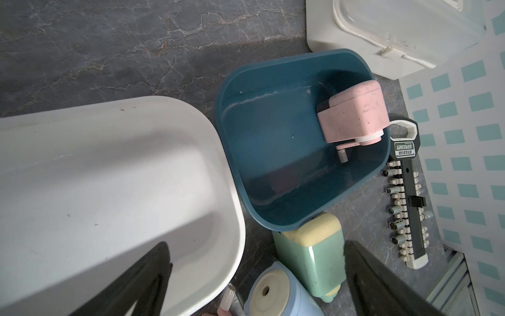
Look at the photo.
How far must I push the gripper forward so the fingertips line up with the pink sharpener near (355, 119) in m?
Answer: 0.163 m
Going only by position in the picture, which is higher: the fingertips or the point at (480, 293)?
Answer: the fingertips
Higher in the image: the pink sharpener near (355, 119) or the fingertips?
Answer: the pink sharpener near (355, 119)
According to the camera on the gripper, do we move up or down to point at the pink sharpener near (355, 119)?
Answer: up
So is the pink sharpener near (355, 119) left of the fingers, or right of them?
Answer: right
